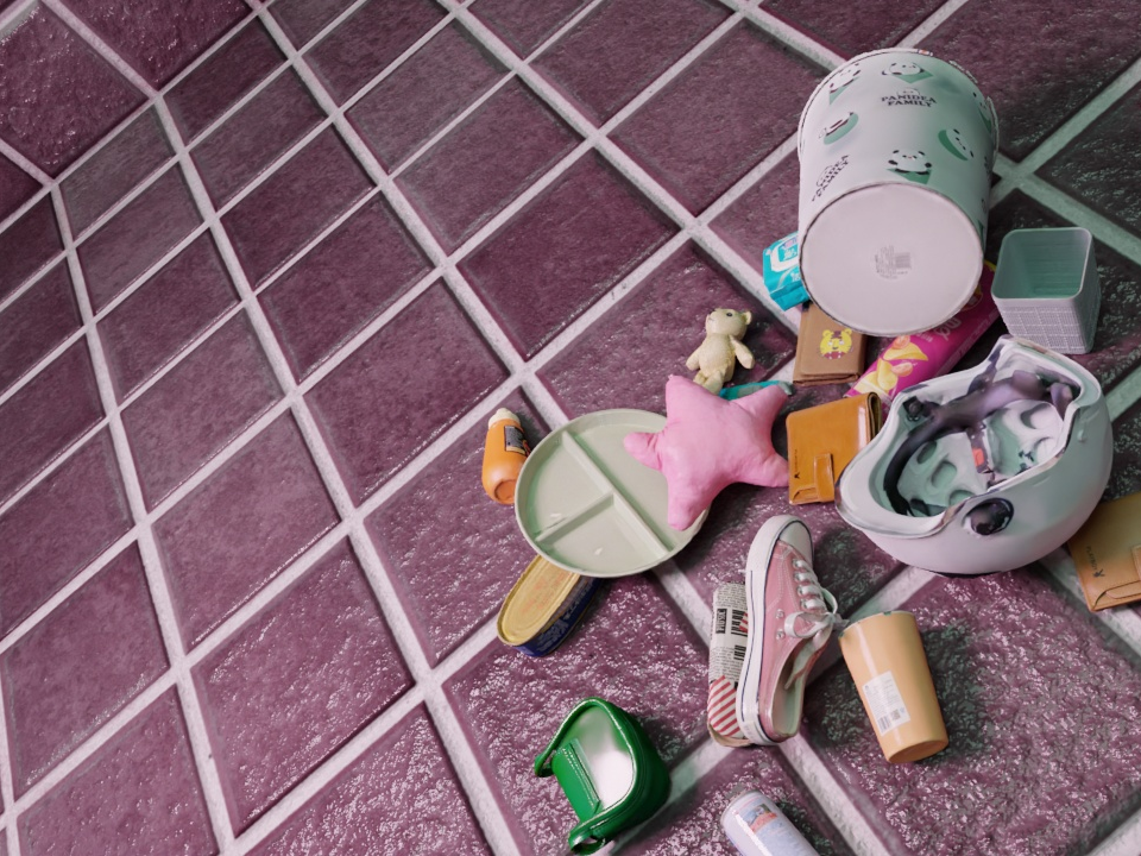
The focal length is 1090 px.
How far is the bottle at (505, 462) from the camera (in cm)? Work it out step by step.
Opposite edges: (512, 411), (498, 503)
True size across the view ≈ 11.9 cm
Apparent size = √((512 − 498)² + (503 − 411)²) = 93 px
Distance from the camera = focal length × true size / apparent size = 1090 × 11.9 / 93 = 139.5 cm
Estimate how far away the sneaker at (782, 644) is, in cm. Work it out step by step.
Opposite edges: (793, 515), (777, 744)
True size across the view ≈ 22.3 cm
Apparent size = √((793 − 777)² + (744 − 515)²) = 230 px
Distance from the camera = focal length × true size / apparent size = 1090 × 22.3 / 230 = 105.7 cm
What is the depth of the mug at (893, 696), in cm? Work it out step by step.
Opposite edges: (871, 615), (919, 760)
True size across the view ≈ 14.1 cm
Apparent size = √((919 − 871)² + (760 − 615)²) = 153 px
Distance from the camera = focal length × true size / apparent size = 1090 × 14.1 / 153 = 100.5 cm
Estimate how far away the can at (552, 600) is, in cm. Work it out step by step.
Opposite edges: (566, 570), (519, 651)
True size across the view ≈ 10.8 cm
Apparent size = √((566 − 519)² + (651 − 570)²) = 94 px
Distance from the camera = focal length × true size / apparent size = 1090 × 10.8 / 94 = 125.2 cm
